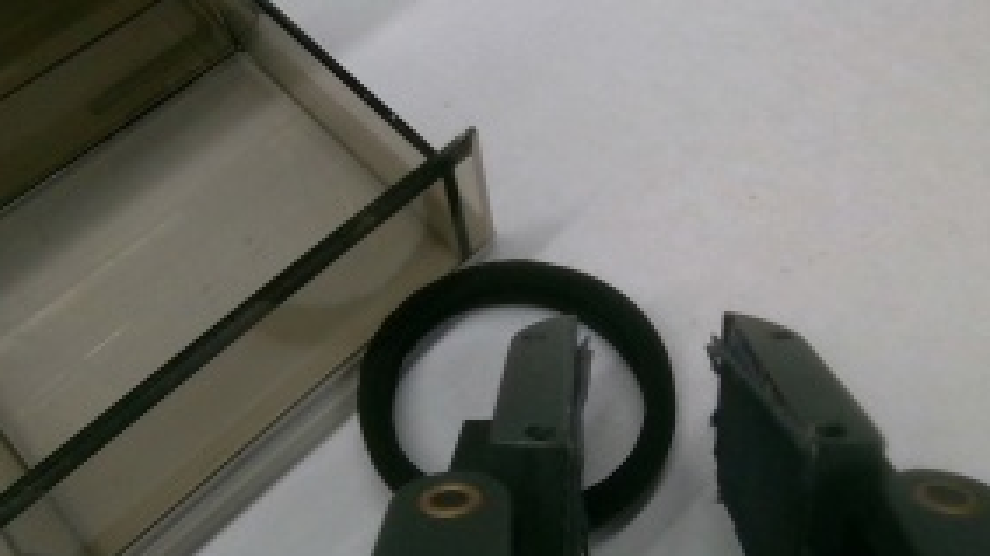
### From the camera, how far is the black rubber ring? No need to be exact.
5 in

